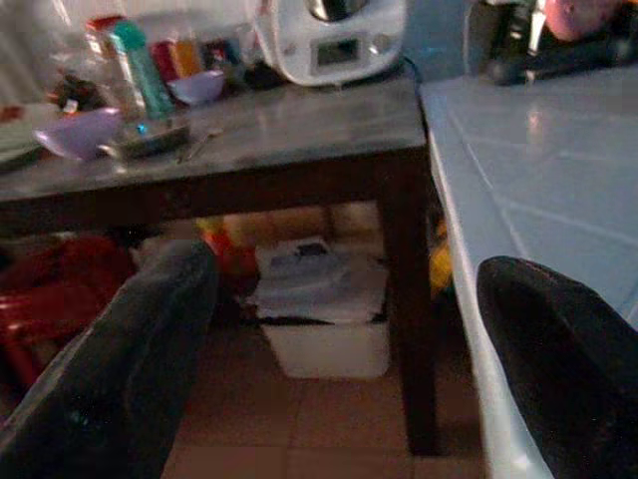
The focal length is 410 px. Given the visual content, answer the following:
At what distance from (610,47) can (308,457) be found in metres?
0.939

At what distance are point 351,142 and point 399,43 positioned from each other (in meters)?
0.415

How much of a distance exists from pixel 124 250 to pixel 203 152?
1.890 feet

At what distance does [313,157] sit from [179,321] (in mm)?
453

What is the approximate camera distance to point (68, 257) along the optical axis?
0.942 metres

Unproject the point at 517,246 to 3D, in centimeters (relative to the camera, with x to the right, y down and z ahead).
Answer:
(10.8, 0.5, 22.4)

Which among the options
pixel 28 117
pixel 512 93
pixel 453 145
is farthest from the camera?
pixel 28 117

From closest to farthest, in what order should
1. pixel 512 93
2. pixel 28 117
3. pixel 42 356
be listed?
pixel 512 93
pixel 28 117
pixel 42 356

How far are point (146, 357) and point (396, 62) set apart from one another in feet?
2.835

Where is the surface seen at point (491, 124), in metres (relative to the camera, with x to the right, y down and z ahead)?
(0.181, -0.121, 0.429)

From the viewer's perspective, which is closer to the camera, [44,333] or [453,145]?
[453,145]

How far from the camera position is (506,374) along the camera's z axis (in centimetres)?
9.1

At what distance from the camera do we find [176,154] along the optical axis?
60.4 centimetres

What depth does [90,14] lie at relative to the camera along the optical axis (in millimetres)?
1144

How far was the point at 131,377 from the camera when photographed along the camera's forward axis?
0.060 meters

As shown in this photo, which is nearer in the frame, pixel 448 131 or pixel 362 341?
pixel 448 131

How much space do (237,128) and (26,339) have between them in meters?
0.727

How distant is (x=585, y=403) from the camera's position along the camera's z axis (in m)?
0.065

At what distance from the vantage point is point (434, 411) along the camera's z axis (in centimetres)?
80.4

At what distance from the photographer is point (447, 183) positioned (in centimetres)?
31.8

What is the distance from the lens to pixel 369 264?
3.428ft

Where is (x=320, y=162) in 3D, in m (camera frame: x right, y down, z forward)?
(-0.001, -0.097, 0.518)

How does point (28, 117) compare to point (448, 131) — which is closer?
point (448, 131)
